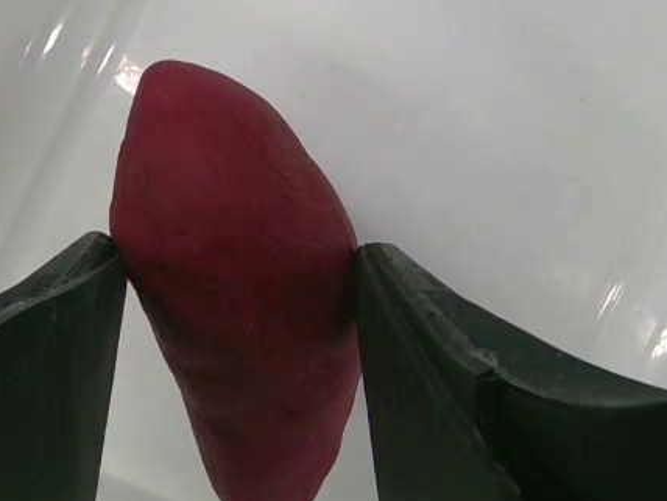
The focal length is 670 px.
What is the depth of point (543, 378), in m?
0.07
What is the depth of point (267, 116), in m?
0.14
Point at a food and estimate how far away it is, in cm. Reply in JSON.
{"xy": [229, 227], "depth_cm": 12.7}
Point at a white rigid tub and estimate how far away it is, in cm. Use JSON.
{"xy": [555, 0], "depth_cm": 23.6}
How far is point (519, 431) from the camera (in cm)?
6.1
